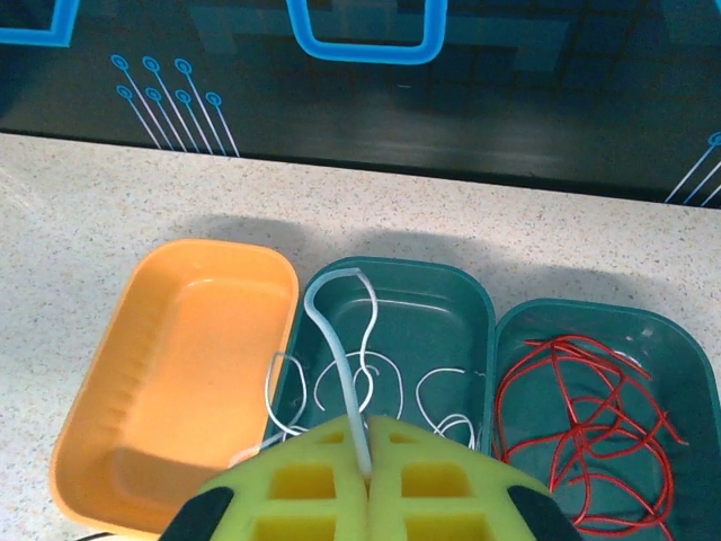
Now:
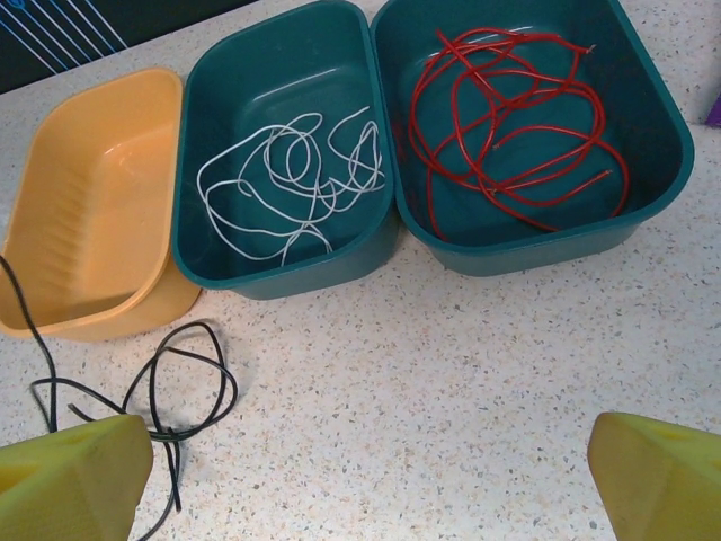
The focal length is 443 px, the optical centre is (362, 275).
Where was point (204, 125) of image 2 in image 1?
[307, 336]
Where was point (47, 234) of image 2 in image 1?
[118, 374]
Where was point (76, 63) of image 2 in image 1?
[182, 148]
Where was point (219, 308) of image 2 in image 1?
hidden
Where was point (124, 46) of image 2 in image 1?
[236, 154]
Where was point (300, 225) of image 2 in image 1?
hidden
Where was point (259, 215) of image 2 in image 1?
hidden
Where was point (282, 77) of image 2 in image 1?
[388, 293]
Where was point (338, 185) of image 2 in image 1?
hidden
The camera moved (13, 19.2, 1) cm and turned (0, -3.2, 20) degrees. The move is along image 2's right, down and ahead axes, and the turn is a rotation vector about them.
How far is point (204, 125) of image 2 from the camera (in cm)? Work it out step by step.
In image 1: (307, 336)
Lens distortion: small
With the camera's turn undone = (307, 336) rotated by (0, 3.2, -20) degrees = (356, 347)
Shift in y = 347 − 125 = 222 px
Pixels from centre = 347 − 275 = 72 px
Depth = (focal length × move down − pixels from centre × move ahead) ÷ shift = (443 × 19.2 − 72 × 1) ÷ 222 = (8505.6 − 72) ÷ 222 = 8433.6 ÷ 222 = 38.0 cm
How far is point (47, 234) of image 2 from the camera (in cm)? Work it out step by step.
In image 1: (118, 374)
Lens distortion: small
With the camera's turn undone = (118, 374) rotated by (0, 3.2, -20) degrees = (196, 443)
Shift in y = 443 − 234 = 209 px
Pixels from centre = 443 − 275 = 168 px
Depth = (focal length × move down − pixels from centre × move ahead) ÷ shift = (443 × 19.2 − 168 × 1) ÷ 209 = (8505.6 − 168) ÷ 209 = 8337.6 ÷ 209 = 39.9 cm
